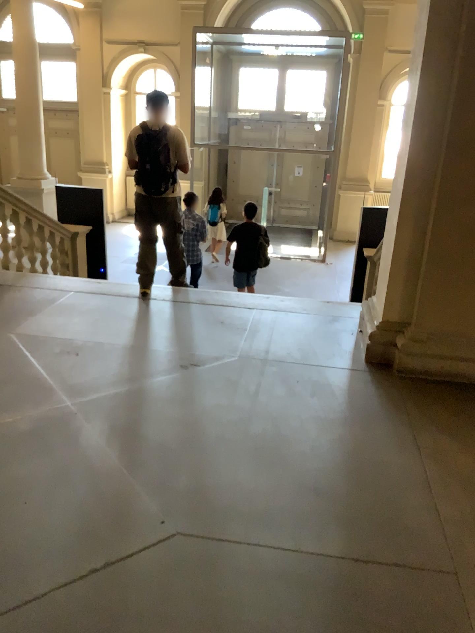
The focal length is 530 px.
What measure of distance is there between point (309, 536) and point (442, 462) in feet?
2.85

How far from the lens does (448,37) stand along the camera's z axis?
9.62 ft

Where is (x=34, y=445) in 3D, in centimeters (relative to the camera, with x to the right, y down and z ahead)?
(-95, 64, 250)

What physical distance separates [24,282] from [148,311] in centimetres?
145

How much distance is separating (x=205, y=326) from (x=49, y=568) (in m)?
2.39

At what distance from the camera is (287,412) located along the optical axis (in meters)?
2.90

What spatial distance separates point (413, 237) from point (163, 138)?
7.48 feet

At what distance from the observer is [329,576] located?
1.86 m

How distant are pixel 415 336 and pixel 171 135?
8.45 feet

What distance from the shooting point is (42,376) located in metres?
3.14

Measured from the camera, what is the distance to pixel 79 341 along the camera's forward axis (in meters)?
3.65

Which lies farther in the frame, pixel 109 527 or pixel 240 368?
pixel 240 368

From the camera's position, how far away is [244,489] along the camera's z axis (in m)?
2.28

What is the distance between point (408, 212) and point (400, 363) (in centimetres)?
95

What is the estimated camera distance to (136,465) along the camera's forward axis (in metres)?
2.40

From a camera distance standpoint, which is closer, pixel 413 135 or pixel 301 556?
pixel 301 556

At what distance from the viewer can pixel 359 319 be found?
4219mm

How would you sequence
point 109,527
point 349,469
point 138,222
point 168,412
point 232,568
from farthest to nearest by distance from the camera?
1. point 138,222
2. point 168,412
3. point 349,469
4. point 109,527
5. point 232,568

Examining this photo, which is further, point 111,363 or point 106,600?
point 111,363

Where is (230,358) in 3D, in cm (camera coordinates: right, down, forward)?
(-4, 32, 353)

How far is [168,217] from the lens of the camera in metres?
4.71

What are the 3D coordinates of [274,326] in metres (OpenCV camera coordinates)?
(0.29, 0.13, 4.11)

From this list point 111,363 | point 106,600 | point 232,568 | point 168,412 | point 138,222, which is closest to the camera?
point 106,600
